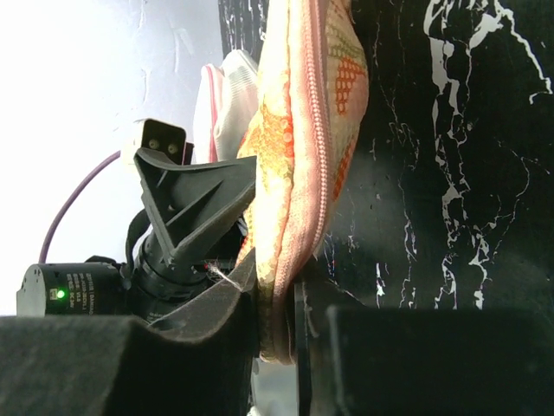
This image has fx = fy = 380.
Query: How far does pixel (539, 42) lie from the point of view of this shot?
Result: ~14.7 cm
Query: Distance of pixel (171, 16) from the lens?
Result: ~69.3 cm
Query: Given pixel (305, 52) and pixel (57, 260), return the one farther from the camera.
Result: Pixel (57, 260)
